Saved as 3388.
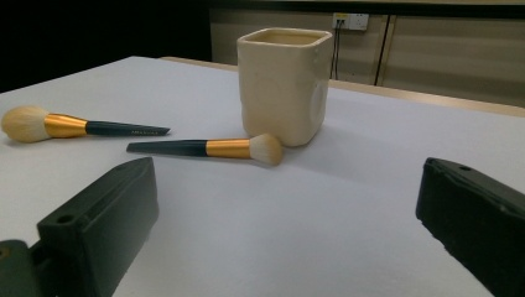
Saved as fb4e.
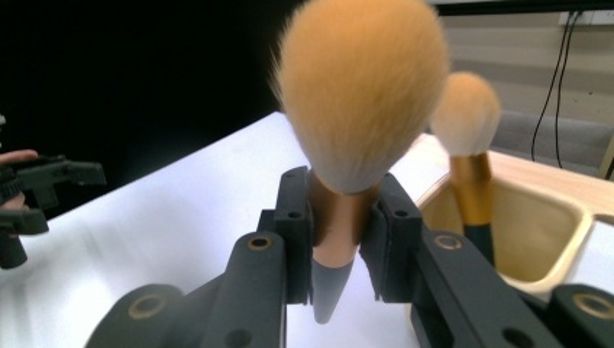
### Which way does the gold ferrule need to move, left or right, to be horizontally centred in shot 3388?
right

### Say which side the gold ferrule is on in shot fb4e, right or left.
right

